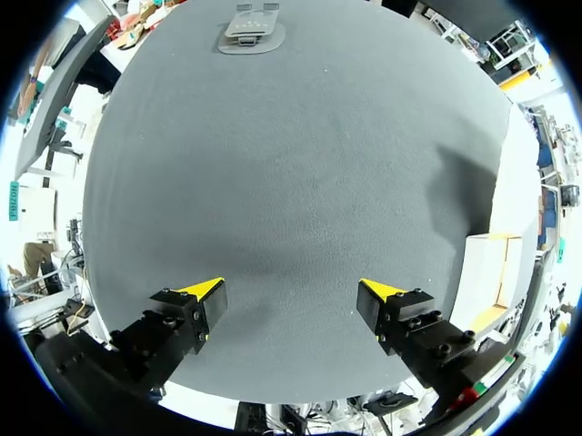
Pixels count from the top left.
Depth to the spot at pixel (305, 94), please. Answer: Estimated at 16.4 cm.
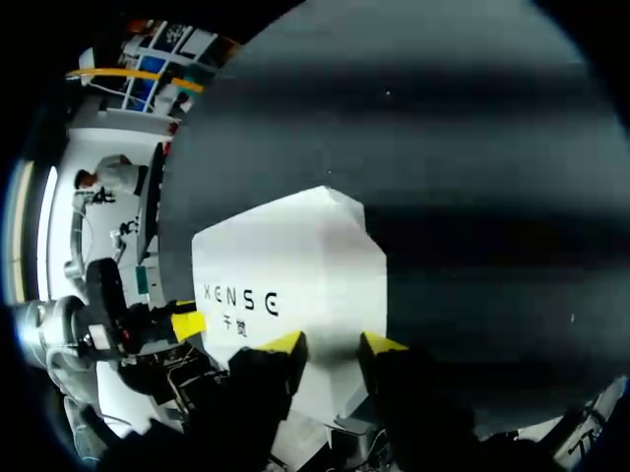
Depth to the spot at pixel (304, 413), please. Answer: Estimated at 11.4 cm.
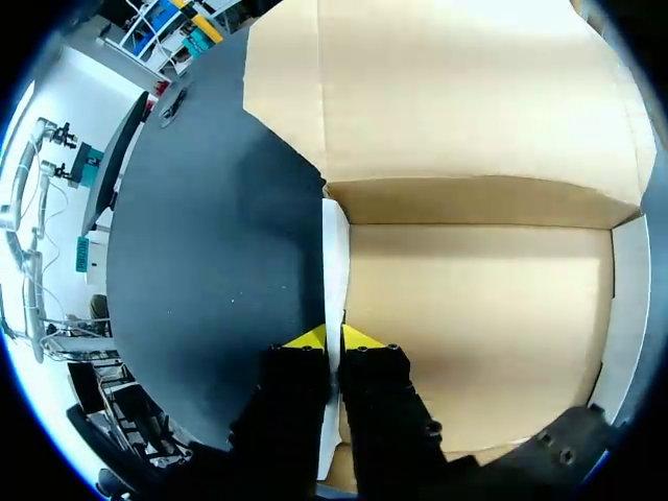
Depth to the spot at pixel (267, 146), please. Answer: Estimated at 14.5 cm.
